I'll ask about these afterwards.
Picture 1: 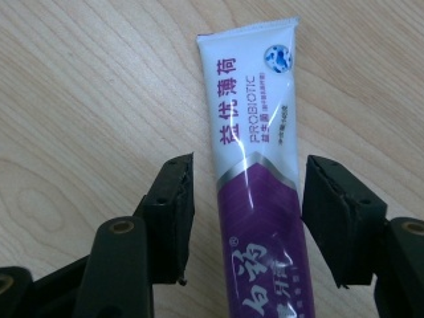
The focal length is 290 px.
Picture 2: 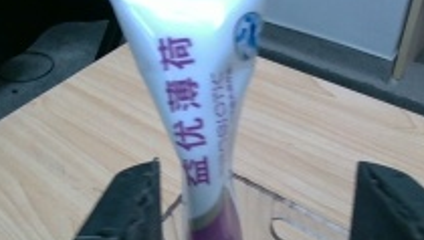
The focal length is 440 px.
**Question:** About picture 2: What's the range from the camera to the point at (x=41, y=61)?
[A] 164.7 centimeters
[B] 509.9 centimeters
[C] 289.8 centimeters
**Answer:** A

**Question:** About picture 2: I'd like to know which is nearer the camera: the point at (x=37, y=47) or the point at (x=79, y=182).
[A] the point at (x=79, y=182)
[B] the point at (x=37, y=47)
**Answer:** A

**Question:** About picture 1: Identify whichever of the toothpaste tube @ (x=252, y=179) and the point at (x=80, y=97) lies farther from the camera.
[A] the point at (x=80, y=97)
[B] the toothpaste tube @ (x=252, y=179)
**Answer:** A

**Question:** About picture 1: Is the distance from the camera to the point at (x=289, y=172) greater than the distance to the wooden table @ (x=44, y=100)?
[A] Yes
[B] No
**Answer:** B

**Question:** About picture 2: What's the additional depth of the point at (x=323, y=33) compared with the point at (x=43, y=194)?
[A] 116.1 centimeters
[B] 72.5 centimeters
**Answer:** A

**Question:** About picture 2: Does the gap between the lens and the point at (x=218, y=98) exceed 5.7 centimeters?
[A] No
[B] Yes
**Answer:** B

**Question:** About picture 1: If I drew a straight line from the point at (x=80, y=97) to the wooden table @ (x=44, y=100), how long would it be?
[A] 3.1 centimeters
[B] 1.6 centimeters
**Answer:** B

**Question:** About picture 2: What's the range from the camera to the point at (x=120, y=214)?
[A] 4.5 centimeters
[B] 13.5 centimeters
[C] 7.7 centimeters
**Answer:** C

